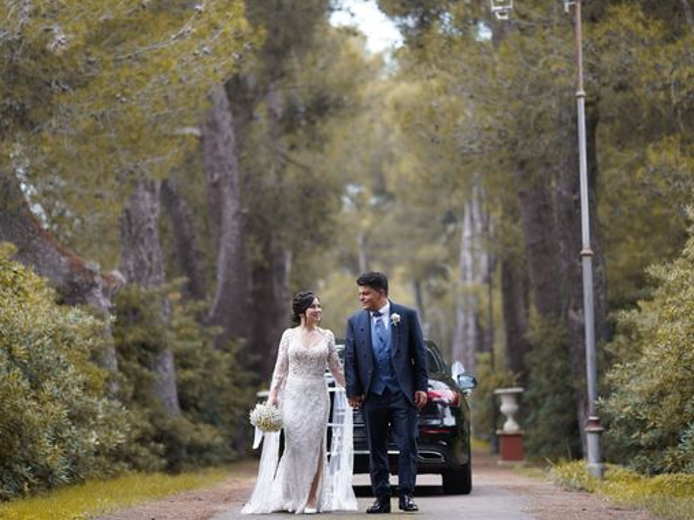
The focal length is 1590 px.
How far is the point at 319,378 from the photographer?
578 inches

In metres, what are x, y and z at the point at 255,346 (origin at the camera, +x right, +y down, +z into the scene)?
(-2.29, 2.17, 39.69)

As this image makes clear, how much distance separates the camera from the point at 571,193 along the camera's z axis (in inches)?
1005

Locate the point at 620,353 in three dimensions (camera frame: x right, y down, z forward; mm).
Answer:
(4096, 1402, 23796)

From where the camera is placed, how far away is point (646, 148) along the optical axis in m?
26.1

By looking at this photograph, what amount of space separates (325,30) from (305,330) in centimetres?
2821

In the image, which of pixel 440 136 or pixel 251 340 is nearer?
pixel 440 136

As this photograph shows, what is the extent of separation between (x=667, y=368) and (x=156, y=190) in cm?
1320

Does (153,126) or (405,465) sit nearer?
(405,465)

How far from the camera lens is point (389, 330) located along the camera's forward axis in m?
13.6

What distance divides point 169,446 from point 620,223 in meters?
11.2

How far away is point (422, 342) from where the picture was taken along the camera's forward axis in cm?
1364

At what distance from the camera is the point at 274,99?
41.0m

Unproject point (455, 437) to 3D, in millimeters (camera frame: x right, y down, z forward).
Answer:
(1114, 1825, 16389)

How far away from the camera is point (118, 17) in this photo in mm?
22105

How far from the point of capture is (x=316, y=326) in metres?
14.8

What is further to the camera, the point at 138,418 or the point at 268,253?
the point at 268,253

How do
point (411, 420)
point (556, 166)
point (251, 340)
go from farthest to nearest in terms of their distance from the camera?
point (251, 340)
point (556, 166)
point (411, 420)

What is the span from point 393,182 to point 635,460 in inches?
2141

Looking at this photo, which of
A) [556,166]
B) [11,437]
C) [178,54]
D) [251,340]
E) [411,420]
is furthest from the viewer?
[251,340]

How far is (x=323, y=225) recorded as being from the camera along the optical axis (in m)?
42.5

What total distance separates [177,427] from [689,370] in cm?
1119

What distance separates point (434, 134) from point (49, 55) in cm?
939
